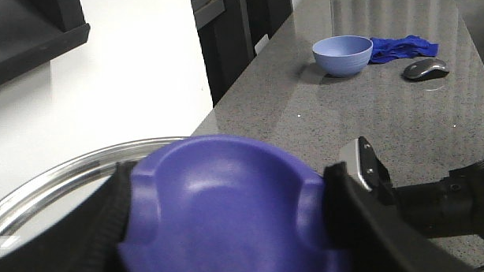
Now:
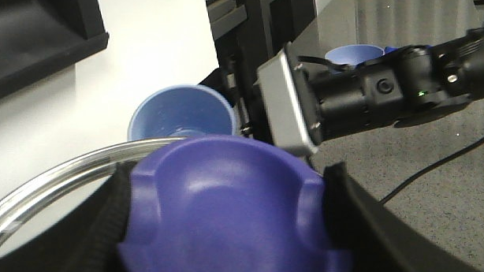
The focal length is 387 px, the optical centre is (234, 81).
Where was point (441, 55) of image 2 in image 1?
moved
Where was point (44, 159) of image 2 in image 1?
[18, 170]
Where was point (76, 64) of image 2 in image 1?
[52, 60]
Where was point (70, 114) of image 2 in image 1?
[46, 117]
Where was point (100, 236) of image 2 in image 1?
on the gripper
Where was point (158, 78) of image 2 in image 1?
[142, 74]
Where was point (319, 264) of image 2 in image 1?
on the gripper
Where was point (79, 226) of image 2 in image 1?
on the gripper
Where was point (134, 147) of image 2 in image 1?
moved
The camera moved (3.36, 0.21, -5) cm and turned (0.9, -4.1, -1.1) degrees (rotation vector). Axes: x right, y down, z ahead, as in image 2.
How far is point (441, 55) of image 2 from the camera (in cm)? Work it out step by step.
In image 1: it moved, so can't triangulate
Depth ≈ 33.2 cm
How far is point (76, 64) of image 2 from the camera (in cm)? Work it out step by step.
In image 1: (52, 60)
Lens distortion: small
Corrected for the turn = (52, 60) rotated by (-0.9, 4.1, 1.1) degrees = (85, 64)
Shift in x = 85 − 76 = 9 px, too small to triangulate
Depth ≈ 58.0 cm
